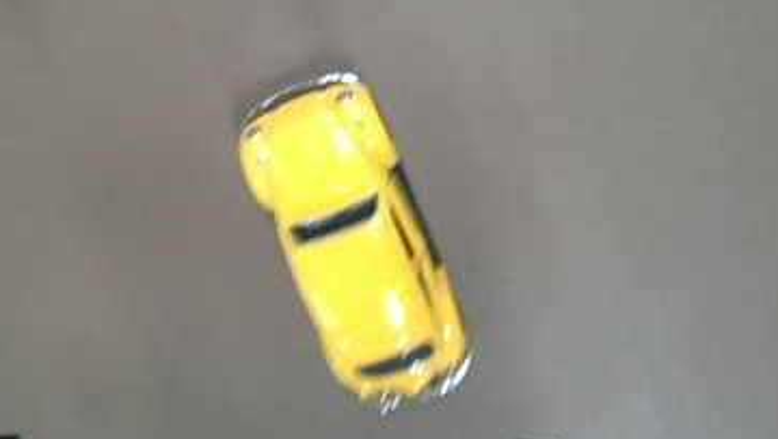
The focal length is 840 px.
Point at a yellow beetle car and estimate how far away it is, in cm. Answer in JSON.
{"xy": [318, 156], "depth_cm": 25.5}
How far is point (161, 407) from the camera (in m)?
0.300
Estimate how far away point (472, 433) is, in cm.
29.5
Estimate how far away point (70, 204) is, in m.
0.286
